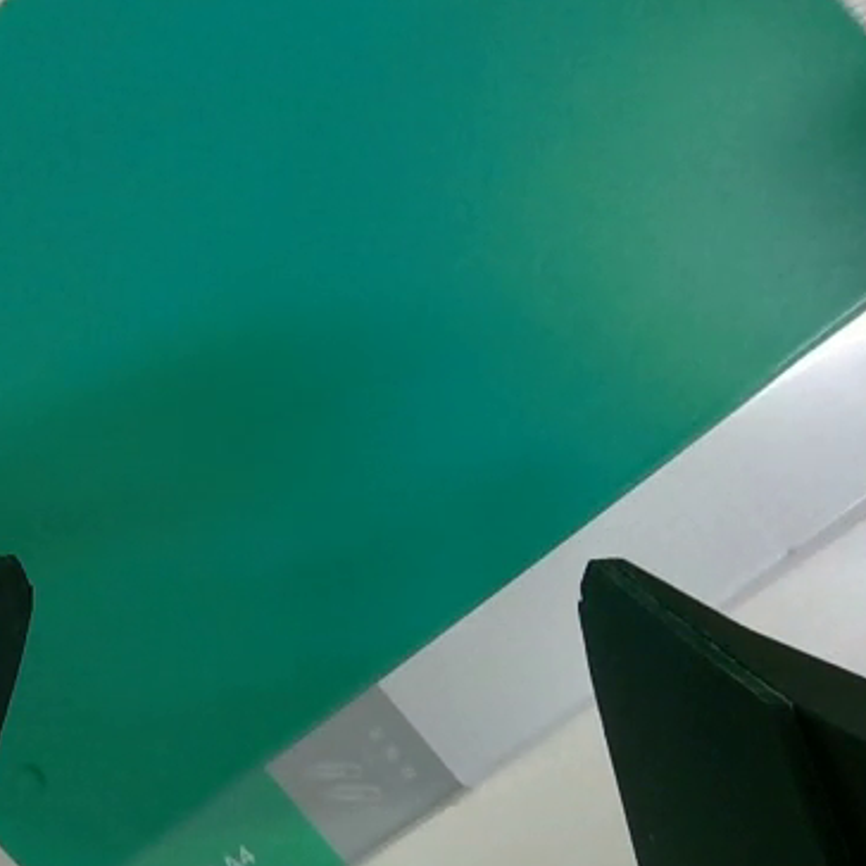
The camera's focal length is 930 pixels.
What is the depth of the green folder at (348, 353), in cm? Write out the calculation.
Actual size ~ 20.1 cm
Edges: (2, 7), (546, 550)
Size in the image = sqrt((546 - 2)**2 + (550 - 7)**2) = 769 px
Depth = focal length * actual size / size in the image = 930 * 20.1 / 769 = 24.3 cm
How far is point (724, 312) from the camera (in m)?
0.23
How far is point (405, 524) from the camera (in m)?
0.25
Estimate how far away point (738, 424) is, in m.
0.23
